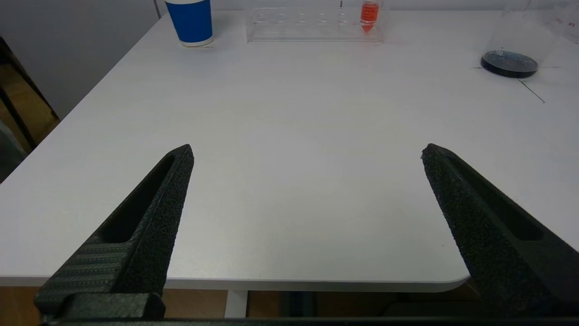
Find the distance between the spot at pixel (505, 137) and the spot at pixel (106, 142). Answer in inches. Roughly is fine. about 18 in
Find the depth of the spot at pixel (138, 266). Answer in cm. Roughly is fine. about 7 cm
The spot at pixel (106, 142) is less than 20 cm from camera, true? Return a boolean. false
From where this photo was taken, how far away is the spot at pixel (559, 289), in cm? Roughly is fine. about 6 cm
